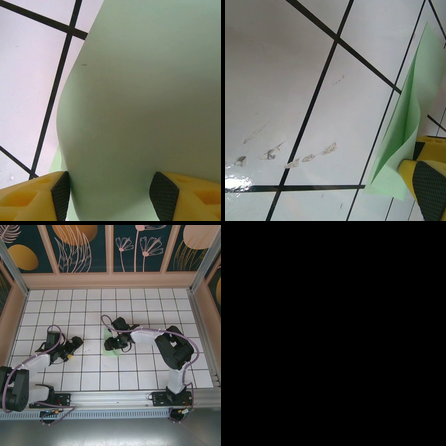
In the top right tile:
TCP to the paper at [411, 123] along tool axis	13.1 cm
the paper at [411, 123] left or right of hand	Right
